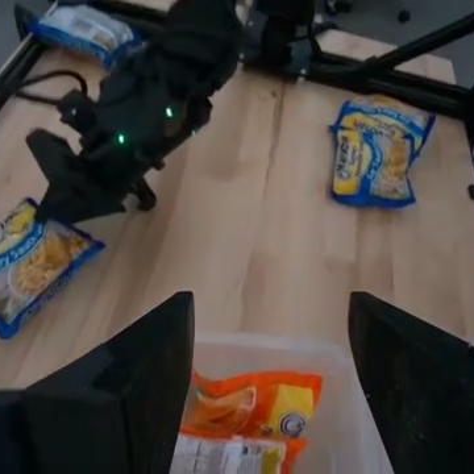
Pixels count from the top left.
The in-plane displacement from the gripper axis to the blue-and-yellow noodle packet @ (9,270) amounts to 24.4 cm left and 11.9 cm down.
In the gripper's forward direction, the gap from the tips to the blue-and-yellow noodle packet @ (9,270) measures 29.6 cm.
